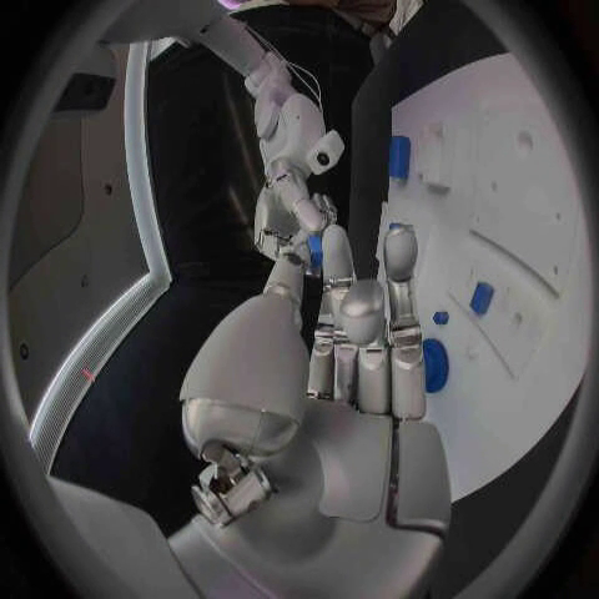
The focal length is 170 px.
Looking at this photo, what's the depth of the round blue knob at [434, 365], in cm? approx. 17.0 cm
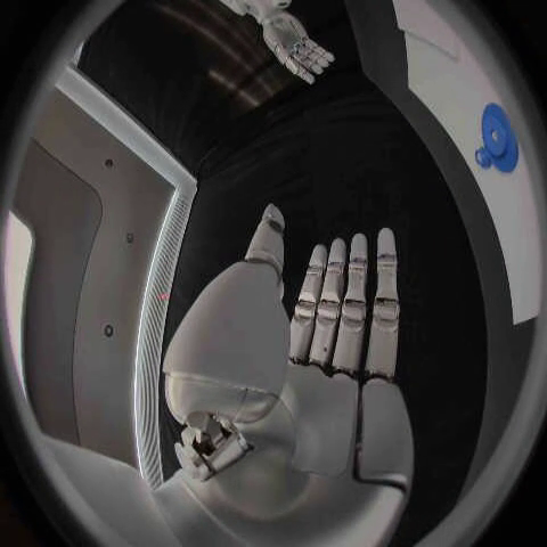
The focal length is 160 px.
Looking at this photo, what's the depth of pixel [172, 192], in cm? approx. 128.1 cm
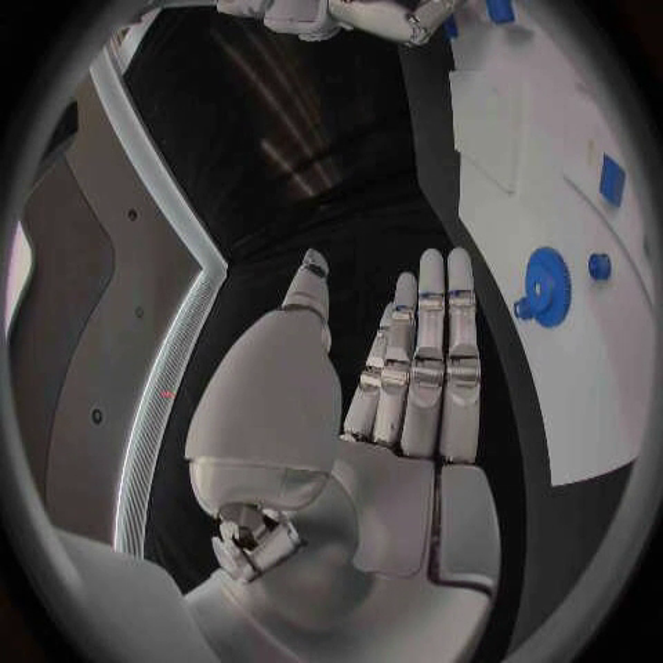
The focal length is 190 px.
Looking at this photo, what's the depth of pixel [207, 194], in cm? approx. 111.2 cm
